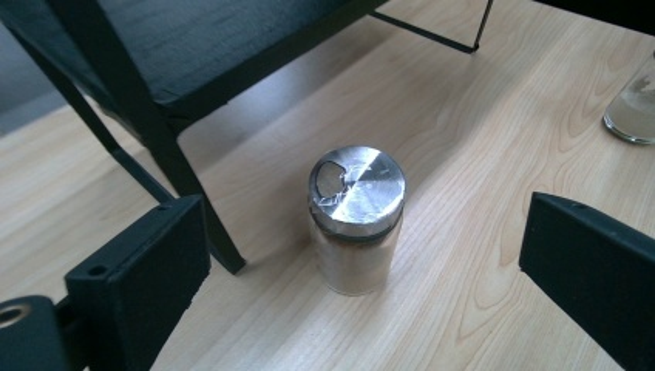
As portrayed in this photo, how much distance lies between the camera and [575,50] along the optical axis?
0.572 m

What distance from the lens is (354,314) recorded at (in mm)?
315

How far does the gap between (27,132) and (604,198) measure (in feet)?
2.485

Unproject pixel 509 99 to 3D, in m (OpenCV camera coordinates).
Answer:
(0.270, -0.128, 0.497)

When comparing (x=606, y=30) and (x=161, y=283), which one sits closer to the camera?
(x=161, y=283)

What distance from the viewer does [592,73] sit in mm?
532

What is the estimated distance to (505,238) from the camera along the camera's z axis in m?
0.359

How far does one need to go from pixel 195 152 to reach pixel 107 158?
115 millimetres

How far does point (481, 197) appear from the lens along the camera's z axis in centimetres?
39.3

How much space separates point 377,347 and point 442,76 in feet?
1.374

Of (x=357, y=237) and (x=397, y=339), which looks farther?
(x=397, y=339)

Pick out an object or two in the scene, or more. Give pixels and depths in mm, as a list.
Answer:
- jar [356,224]: 228 mm

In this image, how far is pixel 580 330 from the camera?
0.994 ft

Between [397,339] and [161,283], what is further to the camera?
[397,339]

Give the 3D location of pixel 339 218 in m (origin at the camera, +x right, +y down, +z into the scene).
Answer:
(0.008, 0.022, 0.228)

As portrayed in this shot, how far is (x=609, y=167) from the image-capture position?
41.6 cm

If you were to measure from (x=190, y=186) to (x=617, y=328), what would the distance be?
0.737 feet

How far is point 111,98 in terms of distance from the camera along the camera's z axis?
6.88 inches
